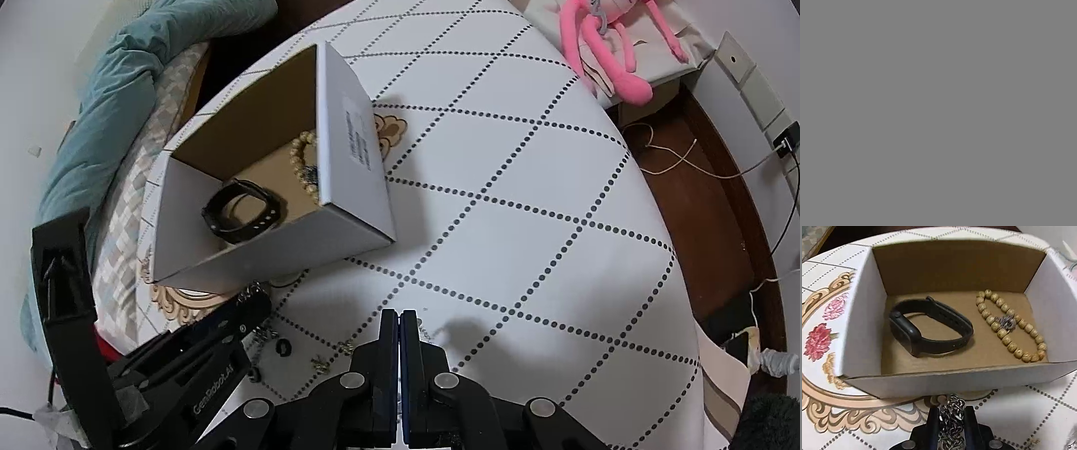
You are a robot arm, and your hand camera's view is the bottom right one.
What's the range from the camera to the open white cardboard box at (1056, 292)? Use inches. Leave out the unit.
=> 5.4
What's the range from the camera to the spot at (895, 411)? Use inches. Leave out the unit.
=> 5.4
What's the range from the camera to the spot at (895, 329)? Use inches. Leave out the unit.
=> 5.9
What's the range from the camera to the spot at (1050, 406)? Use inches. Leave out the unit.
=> 5.4
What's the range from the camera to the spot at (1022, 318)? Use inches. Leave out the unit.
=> 7.1
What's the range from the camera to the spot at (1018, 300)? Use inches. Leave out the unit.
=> 7.6
